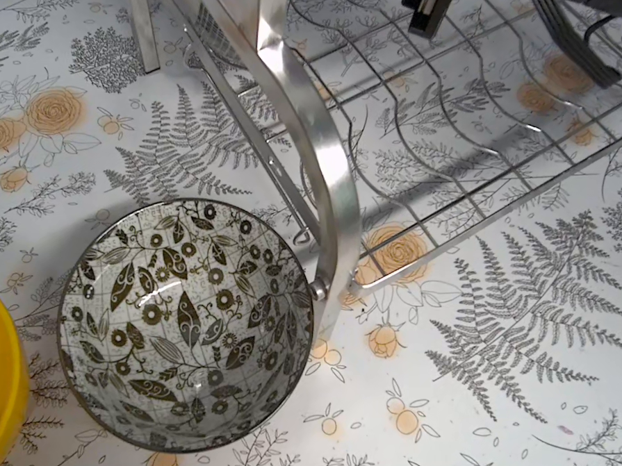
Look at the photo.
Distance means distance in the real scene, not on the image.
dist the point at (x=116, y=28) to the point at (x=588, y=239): 36.8 cm
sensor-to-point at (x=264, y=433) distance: 24.2 cm
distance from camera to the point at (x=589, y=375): 29.4 cm
